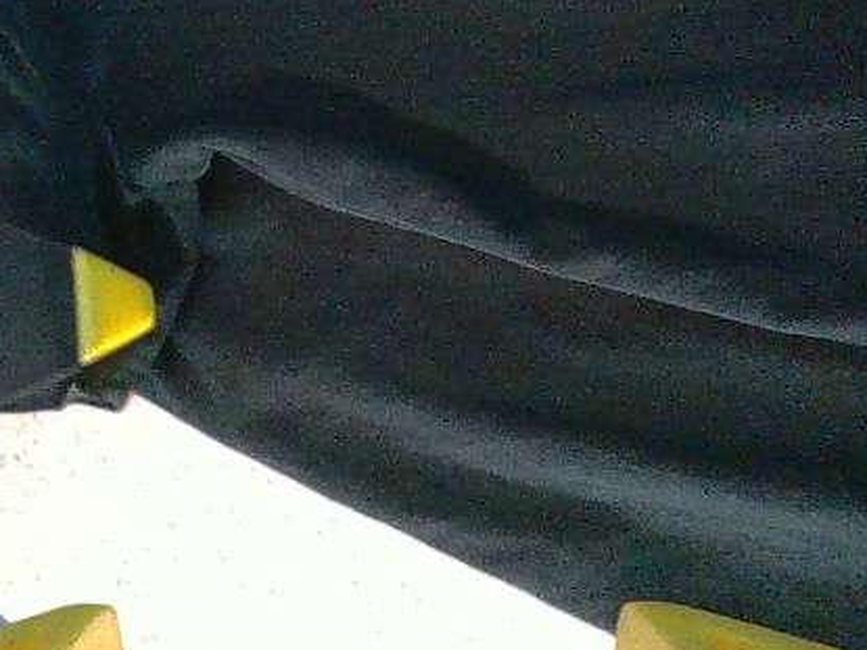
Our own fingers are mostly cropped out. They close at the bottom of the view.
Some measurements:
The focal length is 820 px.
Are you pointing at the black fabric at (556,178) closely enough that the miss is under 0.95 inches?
no
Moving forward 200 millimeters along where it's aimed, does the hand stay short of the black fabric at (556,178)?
no
